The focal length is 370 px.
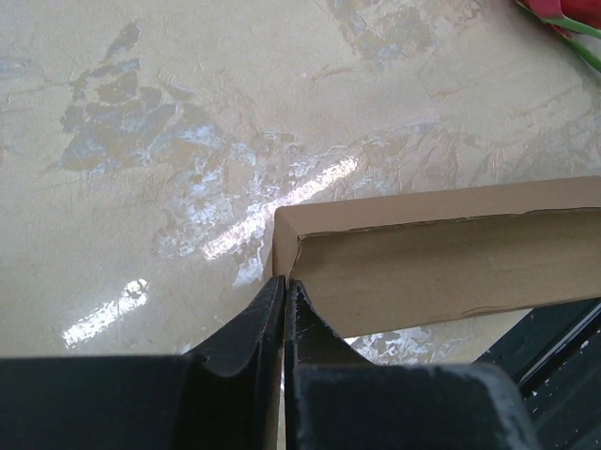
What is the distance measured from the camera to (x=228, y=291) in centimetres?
23.7

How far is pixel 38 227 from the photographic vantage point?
8.89 inches

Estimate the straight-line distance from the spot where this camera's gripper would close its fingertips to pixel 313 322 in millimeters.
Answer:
51

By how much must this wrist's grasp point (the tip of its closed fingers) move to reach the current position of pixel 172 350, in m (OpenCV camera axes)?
(-0.075, 0.051, 0.077)

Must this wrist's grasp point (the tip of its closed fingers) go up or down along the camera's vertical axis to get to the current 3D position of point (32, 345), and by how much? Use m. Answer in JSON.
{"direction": "down", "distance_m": 0.045}

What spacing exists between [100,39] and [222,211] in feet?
0.493

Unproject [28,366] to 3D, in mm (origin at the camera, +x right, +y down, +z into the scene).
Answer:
(-26, 13, 33)

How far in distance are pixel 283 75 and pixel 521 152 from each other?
0.656ft

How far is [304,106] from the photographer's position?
27.0 cm

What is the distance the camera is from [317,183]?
0.261 m

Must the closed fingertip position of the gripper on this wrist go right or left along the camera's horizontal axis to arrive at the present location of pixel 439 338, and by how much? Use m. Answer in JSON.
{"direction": "right", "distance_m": 0.100}

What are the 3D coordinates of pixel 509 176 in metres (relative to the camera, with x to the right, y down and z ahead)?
(0.161, -0.041, 0.287)

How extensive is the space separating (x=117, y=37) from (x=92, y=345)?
0.688ft

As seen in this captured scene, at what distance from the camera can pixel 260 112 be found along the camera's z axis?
0.865 ft

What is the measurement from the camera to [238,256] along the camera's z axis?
0.795ft

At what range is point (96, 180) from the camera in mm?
237

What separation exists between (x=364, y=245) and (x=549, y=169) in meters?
0.216

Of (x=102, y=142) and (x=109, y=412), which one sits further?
(x=102, y=142)

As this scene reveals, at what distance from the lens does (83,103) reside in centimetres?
24.4

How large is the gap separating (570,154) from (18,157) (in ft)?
1.347

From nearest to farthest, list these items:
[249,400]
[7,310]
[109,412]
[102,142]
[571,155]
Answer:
[109,412]
[249,400]
[7,310]
[102,142]
[571,155]

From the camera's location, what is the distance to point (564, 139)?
11.94 inches

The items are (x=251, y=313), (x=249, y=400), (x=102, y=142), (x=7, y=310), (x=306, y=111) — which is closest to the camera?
(x=249, y=400)

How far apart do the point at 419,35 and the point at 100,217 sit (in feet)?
0.917

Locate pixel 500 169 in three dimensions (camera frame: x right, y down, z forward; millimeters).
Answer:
(154, -47, 288)

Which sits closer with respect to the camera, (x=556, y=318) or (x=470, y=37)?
(x=556, y=318)

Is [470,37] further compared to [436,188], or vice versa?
[470,37]
